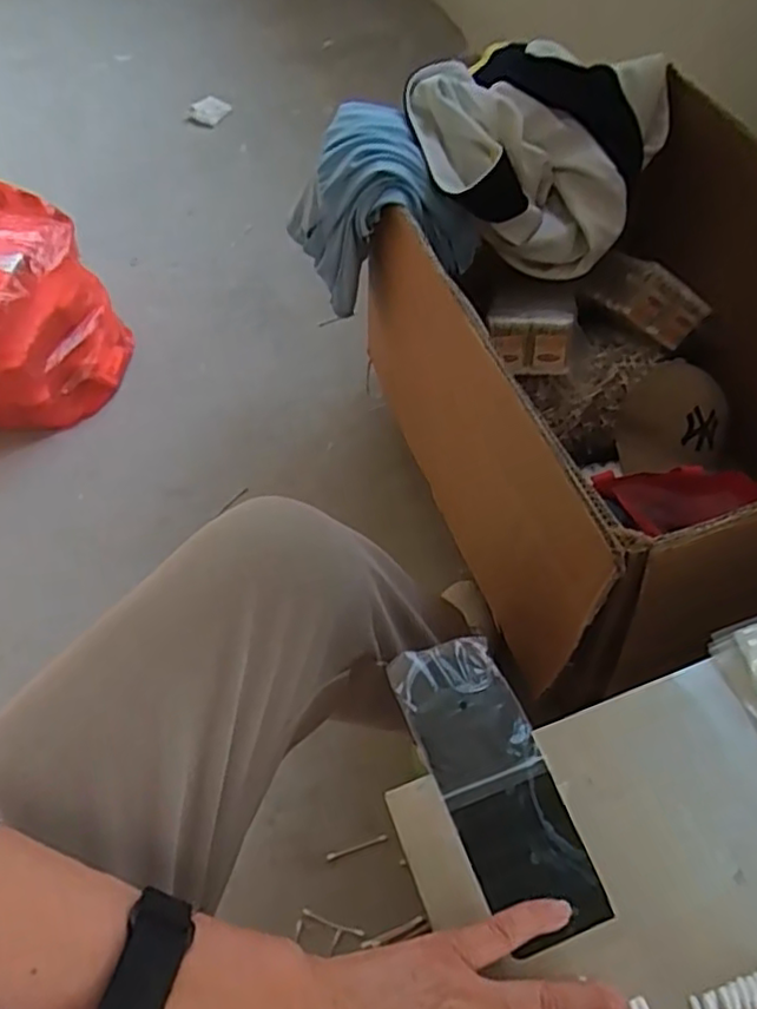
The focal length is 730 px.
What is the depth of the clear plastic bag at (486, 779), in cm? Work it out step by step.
Endpoints: (434, 645), (565, 938)
Physical size ≈ 18.5 cm
Apparent size = √((565 − 434)² + (938 − 645)²) = 321 px
Distance = focal length × physical size / apparent size = 730 × 18.5 / 321 = 42.1 cm
